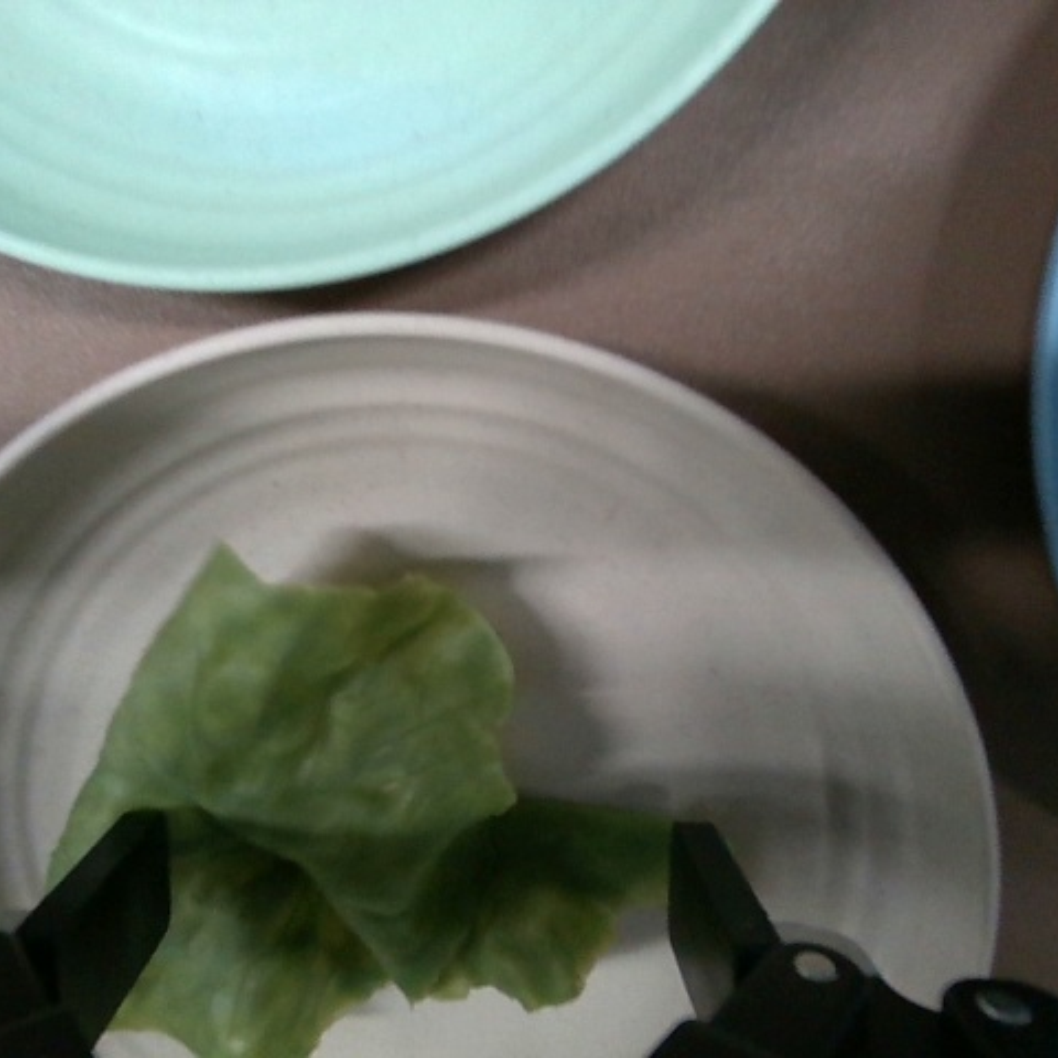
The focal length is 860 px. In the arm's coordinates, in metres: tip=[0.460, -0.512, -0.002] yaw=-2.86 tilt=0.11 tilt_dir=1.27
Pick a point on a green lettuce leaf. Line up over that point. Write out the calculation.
Green lettuce leaf: pixel (349, 818)
Where the gripper would land: (420, 861)
Error right in the picture ~ -0.006 m
Error up in the picture ~ 0.025 m
Picture right, in the arm's axes = (cos(yaw), sin(yaw)) = (cos(-2.86), sin(-2.86)) = (-0.961, -0.278)
Picture up, in the arm's axes = (-sin(yaw), cos(yaw)) = (0.278, -0.961)
Move = error right * picture right + error up * picture up = -0.006 * (-0.961, -0.278) + 0.025 * (0.278, -0.961) = (0.013, -0.022) m
New position = tip + move = (0.460, -0.512) + (0.013, -0.022) = (0.473, -0.534) m
Distance to move = sqrt(0.013**2 + (-0.022)**2) = 0.026 m
Lined up to begin with (within 0.02 m)? 0.026 >= 0.02, so no
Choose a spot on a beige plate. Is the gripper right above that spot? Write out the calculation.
Beige plate: pixel (730, 574)
Where the gripper would land: (420, 861)
Error right in the picture ~ 0.054 m
Error up in the picture ~ 0.058 m
Picture right, in the arm's axes = (cos(yaw), sin(yaw)) = (cos(-2.86), sin(-2.86)) = (-0.961, -0.278)
Picture up, in the arm's axes = (-sin(yaw), cos(yaw)) = (0.278, -0.961)
Move = error right * picture right + error up * picture up = 0.054 * (-0.961, -0.278) + 0.058 * (0.278, -0.961) = (-0.036, -0.071) m
New position = tip + move = (0.460, -0.512) + (-0.036, -0.071) = (0.424, -0.583) m
Distance to move = sqrt((-0.036)**2 + (-0.071)**2) = 0.080 m
Lined up (within 0.02 m)? 0.080 >= 0.02, so no
